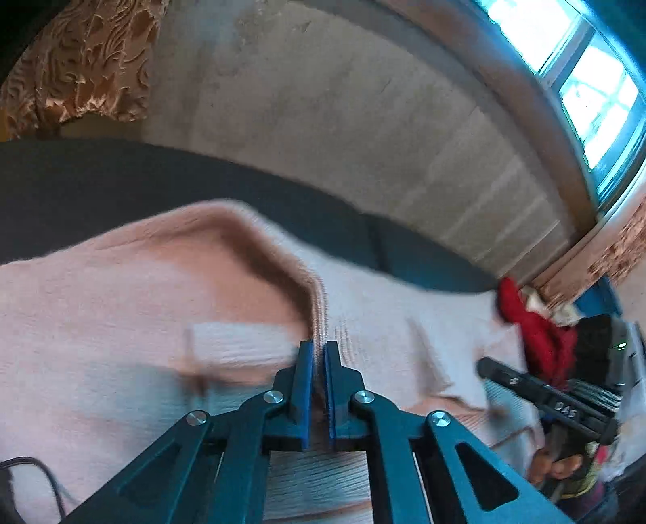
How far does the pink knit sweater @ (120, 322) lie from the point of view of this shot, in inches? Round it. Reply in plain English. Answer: The z-distance from the camera to the pink knit sweater @ (120, 322) is 4 in.
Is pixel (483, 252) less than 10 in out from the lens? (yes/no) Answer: no
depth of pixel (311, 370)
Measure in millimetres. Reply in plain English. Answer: Seen from the camera, pixel (311, 370) lies at a depth of 97 mm.
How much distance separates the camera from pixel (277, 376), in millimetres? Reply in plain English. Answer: Pixel (277, 376) is at a depth of 94 mm.
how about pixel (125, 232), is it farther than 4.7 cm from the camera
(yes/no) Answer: yes
